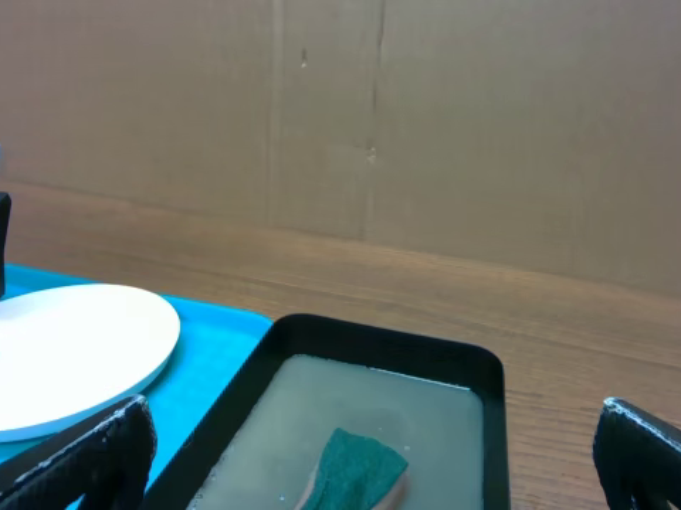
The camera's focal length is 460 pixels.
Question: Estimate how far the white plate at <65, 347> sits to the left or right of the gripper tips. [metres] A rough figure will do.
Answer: 0.26 metres to the left

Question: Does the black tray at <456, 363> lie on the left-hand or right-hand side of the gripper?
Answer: right

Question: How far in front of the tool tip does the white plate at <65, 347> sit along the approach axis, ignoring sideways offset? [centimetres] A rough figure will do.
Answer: 24 centimetres

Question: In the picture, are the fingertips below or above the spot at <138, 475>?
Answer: above

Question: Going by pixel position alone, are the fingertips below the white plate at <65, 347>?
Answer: yep

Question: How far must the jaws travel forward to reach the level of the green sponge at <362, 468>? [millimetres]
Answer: 139 millimetres

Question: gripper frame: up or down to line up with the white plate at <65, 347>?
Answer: down

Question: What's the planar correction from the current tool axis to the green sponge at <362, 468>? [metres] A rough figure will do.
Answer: 0.01 metres to the left, 0.18 metres down

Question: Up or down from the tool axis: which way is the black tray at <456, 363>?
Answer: down

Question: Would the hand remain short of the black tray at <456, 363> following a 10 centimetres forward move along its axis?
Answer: yep

